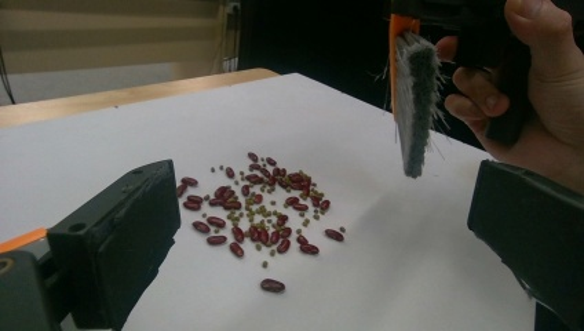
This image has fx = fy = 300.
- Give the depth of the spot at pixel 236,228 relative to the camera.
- 25.1cm
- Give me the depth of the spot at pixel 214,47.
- 165.8cm
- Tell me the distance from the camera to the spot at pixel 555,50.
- 18.1cm
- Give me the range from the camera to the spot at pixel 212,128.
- 39.6cm
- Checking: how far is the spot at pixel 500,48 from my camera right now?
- 20.5cm
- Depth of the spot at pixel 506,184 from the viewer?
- 7.9cm
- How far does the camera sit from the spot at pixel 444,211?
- 33.4cm
